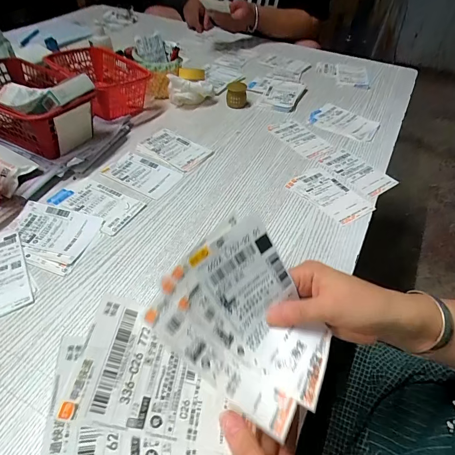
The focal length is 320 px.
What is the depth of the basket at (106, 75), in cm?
70.8
